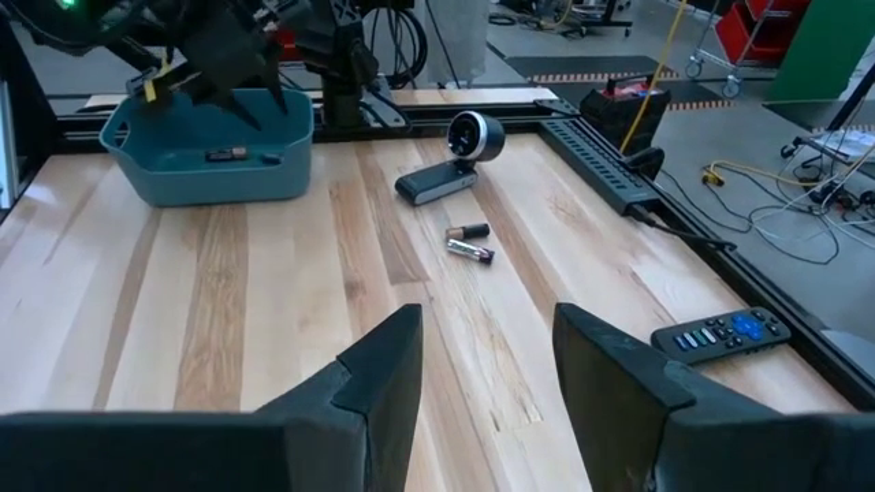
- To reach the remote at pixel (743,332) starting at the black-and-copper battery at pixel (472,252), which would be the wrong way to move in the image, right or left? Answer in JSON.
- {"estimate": "left"}
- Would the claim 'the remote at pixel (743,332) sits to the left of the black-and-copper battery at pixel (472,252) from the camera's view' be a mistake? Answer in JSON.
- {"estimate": "yes"}
